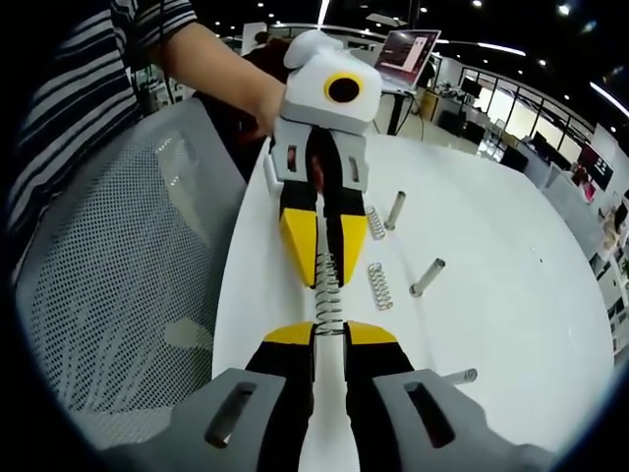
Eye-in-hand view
Find the distance between the spot at (365, 279) and the camera.

about 221 millimeters

Is the gap between the camera and the spot at (330, 383) smaller than 200 millimeters?

yep

Q: distance between the spot at (365, 279) and the spot at (498, 215)?

about 391 millimeters

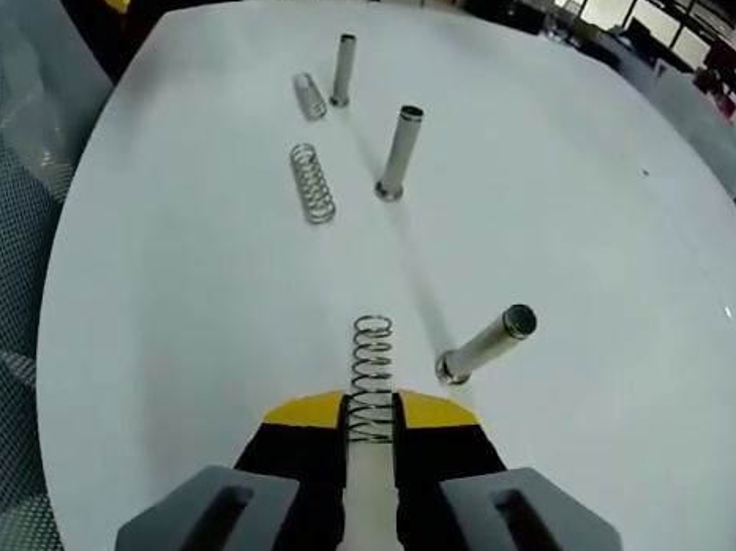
Find the distance between the spot at (139, 270) and the camera.

about 138 millimeters

Is the gap between the camera and the spot at (128, 404) smaller than 200 millimeters?

yep

Q: distance between the spot at (139, 270) and the spot at (147, 326)?

about 31 millimeters

